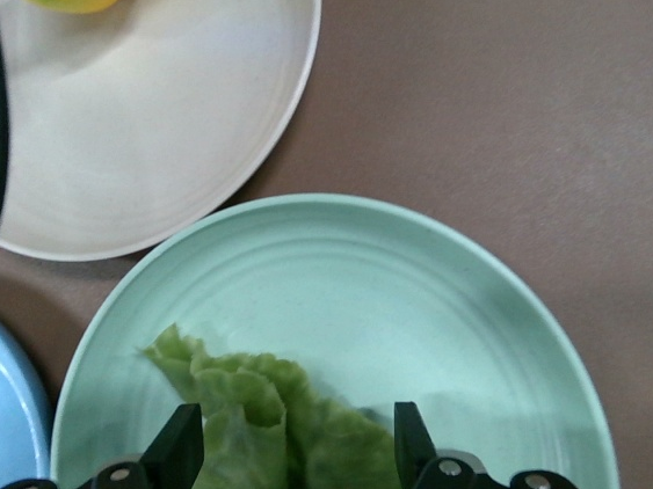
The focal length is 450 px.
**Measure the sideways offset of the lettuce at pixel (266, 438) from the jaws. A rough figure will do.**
That's 0.01 metres to the left.

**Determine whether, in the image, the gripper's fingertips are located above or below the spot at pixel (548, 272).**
In the image, the gripper's fingertips are below the spot at pixel (548, 272).

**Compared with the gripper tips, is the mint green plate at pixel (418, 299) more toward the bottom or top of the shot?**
The mint green plate at pixel (418, 299) is closer to the top edge than the gripper tips.

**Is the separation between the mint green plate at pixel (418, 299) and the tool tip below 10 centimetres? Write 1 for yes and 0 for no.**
1

